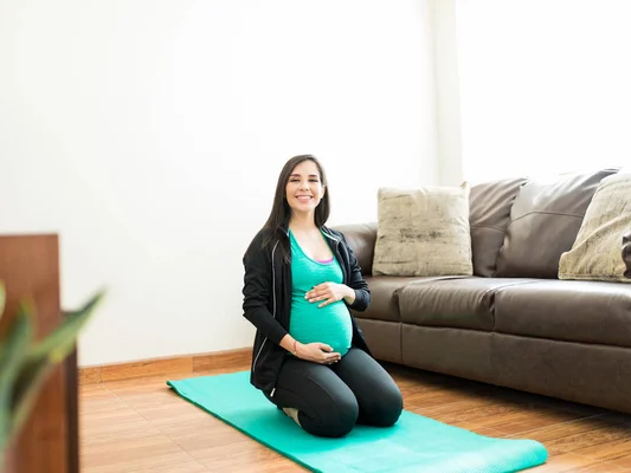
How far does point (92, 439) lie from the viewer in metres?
2.06

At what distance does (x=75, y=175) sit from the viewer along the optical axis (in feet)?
9.88

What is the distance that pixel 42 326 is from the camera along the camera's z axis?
18.8 inches

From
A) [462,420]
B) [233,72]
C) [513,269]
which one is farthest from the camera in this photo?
[233,72]

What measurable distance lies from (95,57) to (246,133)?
0.86 metres

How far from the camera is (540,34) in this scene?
11.7ft

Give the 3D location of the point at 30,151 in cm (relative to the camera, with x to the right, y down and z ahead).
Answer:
(-132, -39, 291)

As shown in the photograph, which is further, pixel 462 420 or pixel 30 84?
pixel 30 84

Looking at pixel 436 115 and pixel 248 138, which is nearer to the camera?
pixel 248 138

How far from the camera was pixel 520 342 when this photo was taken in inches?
84.1

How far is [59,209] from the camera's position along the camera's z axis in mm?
2967

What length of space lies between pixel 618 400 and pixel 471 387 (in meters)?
0.85

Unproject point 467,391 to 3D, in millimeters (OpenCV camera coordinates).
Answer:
(612, 629, 2558)

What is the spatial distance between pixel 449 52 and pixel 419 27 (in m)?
0.28

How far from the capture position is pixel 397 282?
2.81 metres

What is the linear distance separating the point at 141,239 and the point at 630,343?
2242 millimetres

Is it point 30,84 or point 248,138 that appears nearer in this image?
point 30,84

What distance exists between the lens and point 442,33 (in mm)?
4172

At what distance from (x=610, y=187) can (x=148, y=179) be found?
6.94 ft

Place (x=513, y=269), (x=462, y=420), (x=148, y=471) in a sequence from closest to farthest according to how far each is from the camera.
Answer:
(x=148, y=471)
(x=462, y=420)
(x=513, y=269)

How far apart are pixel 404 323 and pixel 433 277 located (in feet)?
0.97

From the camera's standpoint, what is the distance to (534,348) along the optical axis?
208cm

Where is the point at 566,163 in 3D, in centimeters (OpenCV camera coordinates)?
(136, -40, 344)
